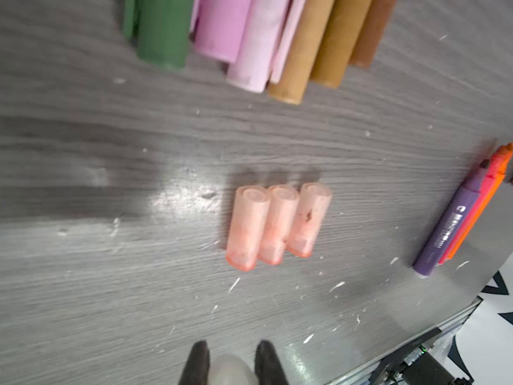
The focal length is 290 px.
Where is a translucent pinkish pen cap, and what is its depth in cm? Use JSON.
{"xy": [314, 193], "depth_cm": 14.1}
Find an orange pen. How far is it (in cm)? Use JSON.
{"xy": [502, 156], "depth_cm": 24.5}
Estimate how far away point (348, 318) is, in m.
0.281
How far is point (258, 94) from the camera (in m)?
0.108
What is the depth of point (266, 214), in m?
0.126
